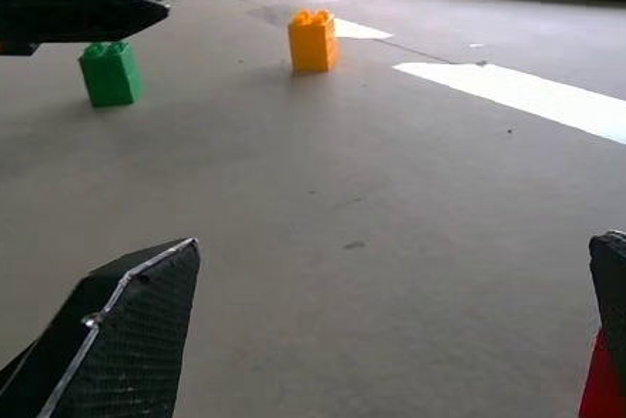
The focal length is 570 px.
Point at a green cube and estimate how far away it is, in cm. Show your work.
Location: (110, 74)
Endpoints: (84, 80), (137, 68)
Span in the image = √((137 - 84)² + (80 - 68)²) = 54 px
Real span ≈ 3.8 cm
Depth = focal length · real span / span in the image = 570 · 3.8 / 54 = 40.1 cm
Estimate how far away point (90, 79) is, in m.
0.400
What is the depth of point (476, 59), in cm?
46.3
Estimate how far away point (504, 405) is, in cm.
17.2
